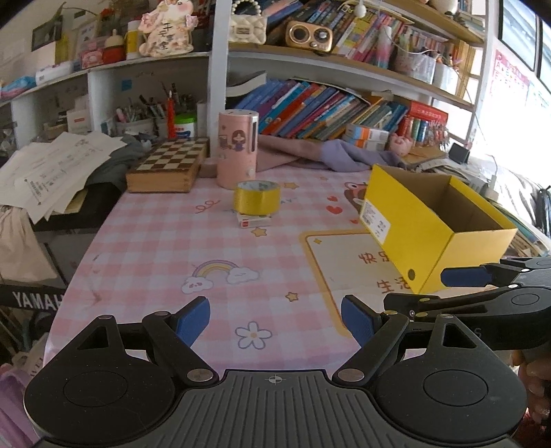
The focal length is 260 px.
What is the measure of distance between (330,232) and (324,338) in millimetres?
224

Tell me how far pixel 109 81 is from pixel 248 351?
96.8 centimetres

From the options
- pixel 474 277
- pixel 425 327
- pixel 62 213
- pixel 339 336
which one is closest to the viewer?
pixel 425 327

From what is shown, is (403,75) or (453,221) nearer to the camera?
(453,221)

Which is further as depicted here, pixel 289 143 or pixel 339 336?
pixel 289 143

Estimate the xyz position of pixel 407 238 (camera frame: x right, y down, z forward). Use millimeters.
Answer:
(205, 1, 366)

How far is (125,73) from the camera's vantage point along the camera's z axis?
2.370ft

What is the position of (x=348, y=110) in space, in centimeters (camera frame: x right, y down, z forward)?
(24.3, -43.0, 77.0)

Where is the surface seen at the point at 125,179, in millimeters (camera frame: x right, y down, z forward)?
(-355, -137, 517)

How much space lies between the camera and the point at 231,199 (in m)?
0.524

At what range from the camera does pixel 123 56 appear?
0.521 m

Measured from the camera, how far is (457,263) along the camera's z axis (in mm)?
318

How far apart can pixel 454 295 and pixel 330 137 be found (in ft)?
2.144

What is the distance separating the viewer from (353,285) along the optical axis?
35.9 cm

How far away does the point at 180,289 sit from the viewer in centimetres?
32.0

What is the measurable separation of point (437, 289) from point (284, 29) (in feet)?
2.501

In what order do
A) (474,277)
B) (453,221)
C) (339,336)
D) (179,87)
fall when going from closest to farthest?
(474,277), (339,336), (453,221), (179,87)

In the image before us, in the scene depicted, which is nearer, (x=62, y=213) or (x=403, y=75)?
(x=62, y=213)

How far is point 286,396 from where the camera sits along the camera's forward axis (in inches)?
2.09

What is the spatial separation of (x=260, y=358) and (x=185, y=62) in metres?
0.986

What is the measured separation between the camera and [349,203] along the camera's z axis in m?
0.561

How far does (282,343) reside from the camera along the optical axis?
275mm

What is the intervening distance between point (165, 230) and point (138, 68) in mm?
790
